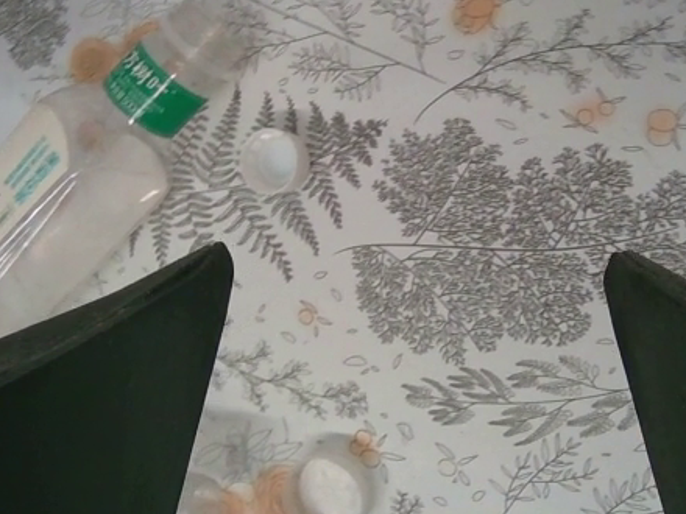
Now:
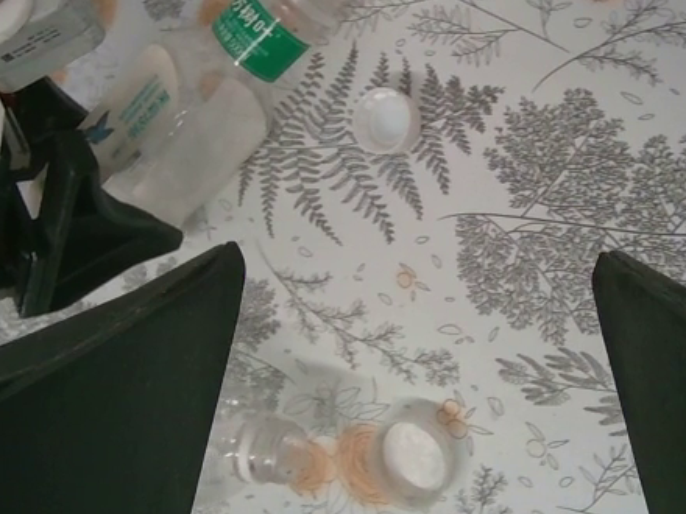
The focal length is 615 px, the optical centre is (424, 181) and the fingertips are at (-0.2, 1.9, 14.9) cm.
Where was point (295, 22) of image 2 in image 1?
[190, 77]
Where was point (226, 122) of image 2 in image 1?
[124, 181]
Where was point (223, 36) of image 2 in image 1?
[115, 94]
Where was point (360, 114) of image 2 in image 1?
[248, 155]
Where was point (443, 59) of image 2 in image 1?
[326, 96]
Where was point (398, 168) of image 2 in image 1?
[291, 207]
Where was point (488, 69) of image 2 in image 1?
[370, 103]
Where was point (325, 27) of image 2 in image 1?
[220, 80]
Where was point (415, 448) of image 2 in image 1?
[331, 483]
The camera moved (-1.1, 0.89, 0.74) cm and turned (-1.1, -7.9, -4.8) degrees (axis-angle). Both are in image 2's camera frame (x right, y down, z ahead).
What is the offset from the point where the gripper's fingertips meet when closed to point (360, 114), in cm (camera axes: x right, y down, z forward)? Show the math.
Same point in image 1: (248, 155)
Lens distortion: small
Without the rotation = (248, 155) rotated by (1.1, 7.9, 4.8) degrees = (340, 133)
Disparity in x = 340 - 360 = -20 px
Pixels from centre = 340 - 424 = -84 px
Depth = (focal length * move right - pixels from centre * move ahead) / disparity = (615 * (-1.1) - (-84) * 0.74) / (-20) = (-676.5 - (-62.16)) / (-20) = -614.34 / (-20) = 30.7 cm
Right of the camera = (x - centre x) * depth / focal length = (360 - 424) * 30.7 / 615 = -3.2 cm
Down from the camera = (y - centre y) * depth / focal length = (114 - 181) * 30.7 / 615 = -3.3 cm
Offset = (right, down, depth) - fingertips = (-3.2, -3.3, 30.7) - (-0.2, 1.9, 14.9) = (-3.0, -5.2, 15.8) cm
Between the fingers? no
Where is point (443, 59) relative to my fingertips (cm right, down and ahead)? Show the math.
Same point in image 1: (326, 96)
Lens distortion: small
Without the rotation = (326, 96) rotated by (1.1, 7.9, 4.8) degrees = (419, 81)
Disparity in x = 419 - 443 = -24 px
Pixels from centre = 419 - 424 = -5 px
Depth = (focal length * move right - pixels from centre * move ahead) / disparity = (615 * (-1.1) - (-5) * 0.74) / (-24) = (-676.5 - (-3.7)) / (-24) = -672.8 / (-24) = 28.0 cm
Right of the camera = (x - centre x) * depth / focal length = (443 - 424) * 28.0 / 615 = 0.9 cm
Down from the camera = (y - centre y) * depth / focal length = (59 - 181) * 28.0 / 615 = -5.6 cm
Offset = (right, down, depth) - fingertips = (0.9, -5.6, 28.0) - (-0.2, 1.9, 14.9) = (1.1, -7.5, 13.1) cm
Between the fingers? no
